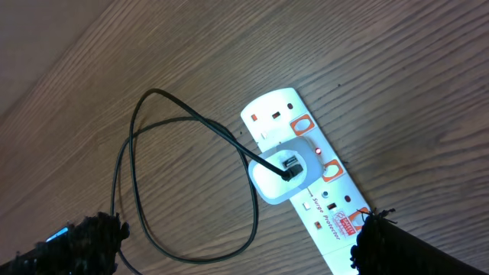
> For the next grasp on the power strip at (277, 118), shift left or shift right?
right
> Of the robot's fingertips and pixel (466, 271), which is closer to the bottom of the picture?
pixel (466, 271)
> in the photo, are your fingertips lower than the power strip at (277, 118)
yes
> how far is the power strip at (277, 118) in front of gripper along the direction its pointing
about 17.6 cm
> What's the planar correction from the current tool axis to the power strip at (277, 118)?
3.6 cm right, then 2.0 cm down
